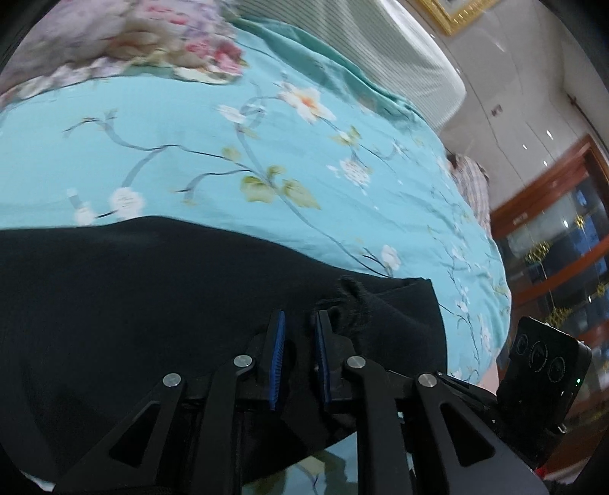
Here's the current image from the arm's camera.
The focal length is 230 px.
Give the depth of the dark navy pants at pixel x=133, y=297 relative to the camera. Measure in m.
Roughly 0.093 meters

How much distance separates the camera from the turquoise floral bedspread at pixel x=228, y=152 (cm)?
Roughly 19.3 centimeters

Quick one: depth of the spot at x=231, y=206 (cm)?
Roughly 17.0 centimeters

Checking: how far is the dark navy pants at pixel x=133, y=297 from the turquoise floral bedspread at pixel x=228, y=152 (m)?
Roughly 0.152 meters

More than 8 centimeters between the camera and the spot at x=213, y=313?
Yes

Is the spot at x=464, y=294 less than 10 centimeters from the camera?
No

